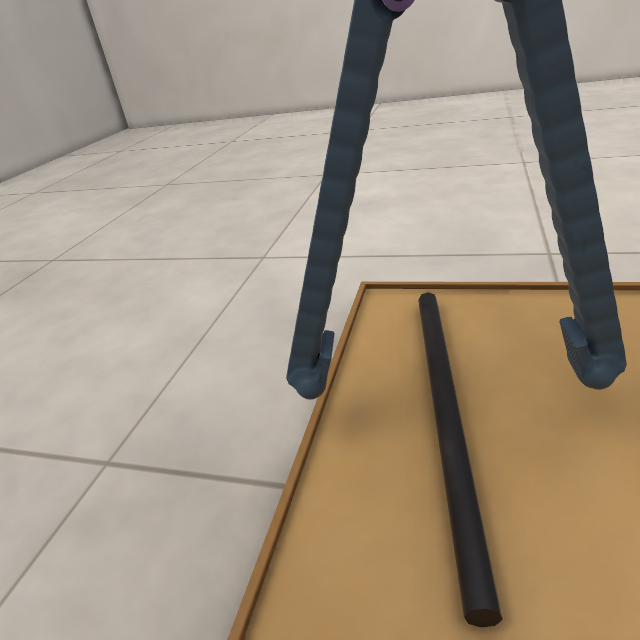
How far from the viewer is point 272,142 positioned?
5.196 ft

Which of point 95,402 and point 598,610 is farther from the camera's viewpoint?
point 95,402

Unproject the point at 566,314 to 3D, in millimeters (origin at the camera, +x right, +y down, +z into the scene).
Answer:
(272, -6, 541)

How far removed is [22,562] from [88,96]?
82.00 inches

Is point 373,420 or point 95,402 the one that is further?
point 95,402

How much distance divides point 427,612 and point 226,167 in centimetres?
129.7

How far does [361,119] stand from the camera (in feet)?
0.919

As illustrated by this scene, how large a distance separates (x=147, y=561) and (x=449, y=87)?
187.2 cm

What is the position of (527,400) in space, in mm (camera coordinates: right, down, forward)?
(187, 72, 440)

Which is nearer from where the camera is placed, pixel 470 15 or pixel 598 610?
pixel 598 610

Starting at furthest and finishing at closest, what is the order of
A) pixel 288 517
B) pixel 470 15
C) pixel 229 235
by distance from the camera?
pixel 470 15
pixel 229 235
pixel 288 517

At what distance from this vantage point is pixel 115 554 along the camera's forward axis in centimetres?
39.5

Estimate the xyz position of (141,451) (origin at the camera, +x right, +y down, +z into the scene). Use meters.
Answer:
(-0.178, 0.131, 0.489)

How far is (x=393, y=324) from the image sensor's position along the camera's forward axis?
1.873 ft

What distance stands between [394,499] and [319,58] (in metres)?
1.874

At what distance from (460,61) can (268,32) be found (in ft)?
2.382

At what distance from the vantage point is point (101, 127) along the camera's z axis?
2085mm

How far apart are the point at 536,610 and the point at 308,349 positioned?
22.0 centimetres

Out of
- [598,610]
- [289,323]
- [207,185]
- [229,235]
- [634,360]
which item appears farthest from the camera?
[207,185]

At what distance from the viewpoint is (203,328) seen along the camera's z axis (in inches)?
26.42

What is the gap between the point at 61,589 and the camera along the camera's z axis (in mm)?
376

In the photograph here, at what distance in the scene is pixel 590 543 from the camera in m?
0.324

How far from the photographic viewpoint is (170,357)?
62.3 cm
